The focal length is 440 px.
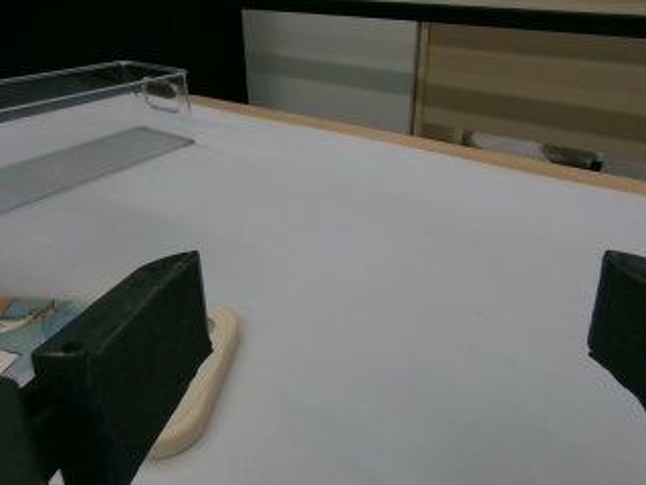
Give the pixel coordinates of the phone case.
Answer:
[198, 380]

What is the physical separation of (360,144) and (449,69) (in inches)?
43.93

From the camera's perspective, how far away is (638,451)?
16.4cm

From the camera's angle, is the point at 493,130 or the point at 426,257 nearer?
the point at 426,257

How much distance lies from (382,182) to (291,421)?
24.8 centimetres

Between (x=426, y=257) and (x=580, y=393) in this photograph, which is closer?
(x=580, y=393)

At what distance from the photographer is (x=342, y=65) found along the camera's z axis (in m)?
1.59

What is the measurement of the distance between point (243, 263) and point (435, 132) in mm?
1511

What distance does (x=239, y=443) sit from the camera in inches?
7.10

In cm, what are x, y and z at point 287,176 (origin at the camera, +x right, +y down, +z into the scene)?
(-3.1, -6.0, 40.6)

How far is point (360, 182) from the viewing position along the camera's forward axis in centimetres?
39.0

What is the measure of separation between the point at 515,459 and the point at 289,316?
0.13 meters

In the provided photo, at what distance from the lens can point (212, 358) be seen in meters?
0.21

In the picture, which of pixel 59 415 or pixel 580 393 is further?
pixel 580 393

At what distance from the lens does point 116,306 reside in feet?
0.24

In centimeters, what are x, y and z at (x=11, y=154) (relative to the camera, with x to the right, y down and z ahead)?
(-23.4, -6.6, 35.0)

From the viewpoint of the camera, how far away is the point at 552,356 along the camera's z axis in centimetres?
20.8

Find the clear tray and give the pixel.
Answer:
(55, 152)

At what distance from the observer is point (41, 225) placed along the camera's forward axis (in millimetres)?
338
